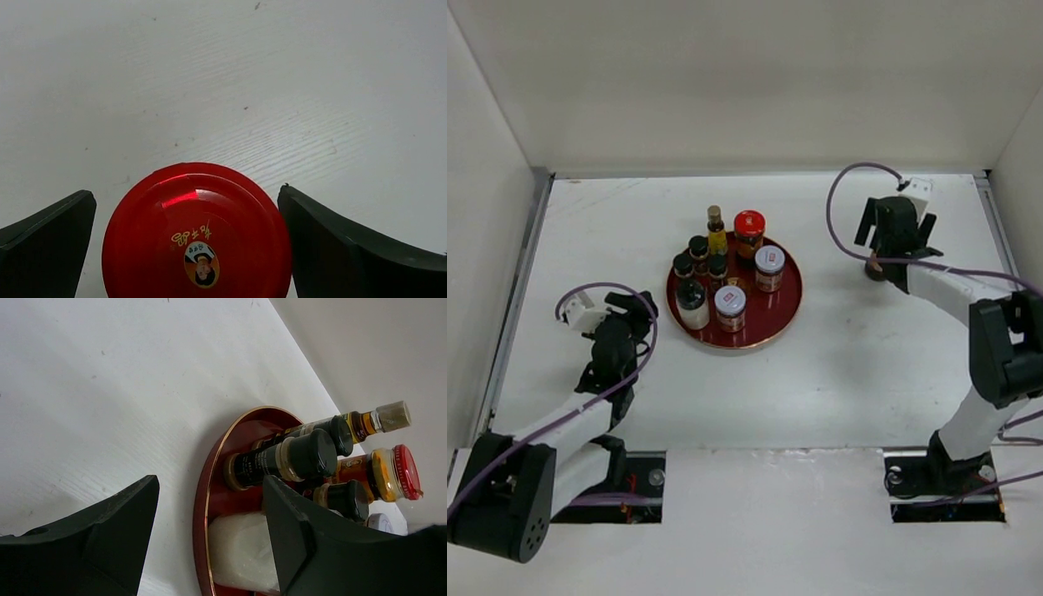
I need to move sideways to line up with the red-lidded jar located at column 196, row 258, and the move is 0.005 metres right.
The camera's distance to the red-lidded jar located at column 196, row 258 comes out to 0.114 metres.
